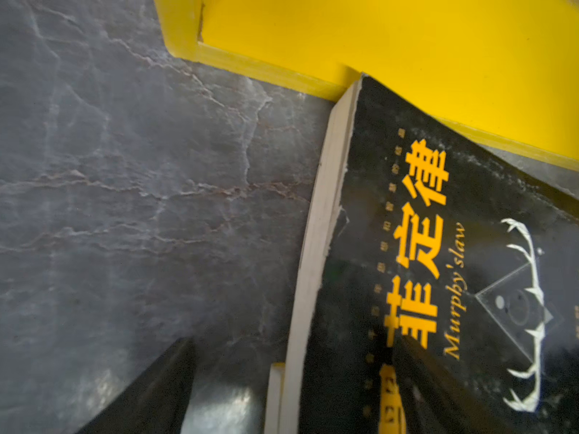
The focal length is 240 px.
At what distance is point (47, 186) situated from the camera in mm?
87

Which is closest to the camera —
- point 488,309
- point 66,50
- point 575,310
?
point 66,50

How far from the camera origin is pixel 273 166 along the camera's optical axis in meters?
0.112

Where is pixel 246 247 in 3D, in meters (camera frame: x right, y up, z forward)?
(-0.019, -0.012, 0.108)

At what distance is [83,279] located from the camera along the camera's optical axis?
9.0 cm

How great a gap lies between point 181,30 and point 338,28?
68mm

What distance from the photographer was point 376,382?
0.087m

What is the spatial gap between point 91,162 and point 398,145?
0.396 ft

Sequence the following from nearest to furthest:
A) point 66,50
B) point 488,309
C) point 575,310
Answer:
point 66,50 < point 488,309 < point 575,310

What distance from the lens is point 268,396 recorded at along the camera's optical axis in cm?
10.8

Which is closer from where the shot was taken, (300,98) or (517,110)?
(300,98)

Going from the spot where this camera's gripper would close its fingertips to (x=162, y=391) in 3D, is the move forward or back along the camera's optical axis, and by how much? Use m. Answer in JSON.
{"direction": "back", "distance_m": 0.022}

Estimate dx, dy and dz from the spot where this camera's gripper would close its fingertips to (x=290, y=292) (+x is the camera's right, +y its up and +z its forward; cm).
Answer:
(0.1, 1.7, 1.9)

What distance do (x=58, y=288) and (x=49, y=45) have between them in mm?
82

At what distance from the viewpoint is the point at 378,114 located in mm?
99

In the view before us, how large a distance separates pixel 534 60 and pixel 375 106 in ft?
0.473

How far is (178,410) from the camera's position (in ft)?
0.276

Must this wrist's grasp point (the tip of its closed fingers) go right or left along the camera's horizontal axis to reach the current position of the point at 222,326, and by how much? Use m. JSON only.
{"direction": "left", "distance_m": 0.028}

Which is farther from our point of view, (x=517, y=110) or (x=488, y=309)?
(x=517, y=110)

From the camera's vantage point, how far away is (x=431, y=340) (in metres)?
0.100

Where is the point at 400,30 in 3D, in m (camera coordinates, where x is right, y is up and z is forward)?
(0.056, 0.088, 0.122)

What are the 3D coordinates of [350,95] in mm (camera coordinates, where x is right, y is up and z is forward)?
(25, 47, 100)

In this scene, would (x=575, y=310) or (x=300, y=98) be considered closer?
(x=300, y=98)

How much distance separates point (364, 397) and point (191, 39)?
5.35 inches

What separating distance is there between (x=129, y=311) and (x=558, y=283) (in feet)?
0.713

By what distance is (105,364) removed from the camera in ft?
0.300

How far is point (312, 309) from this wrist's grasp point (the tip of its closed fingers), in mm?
26
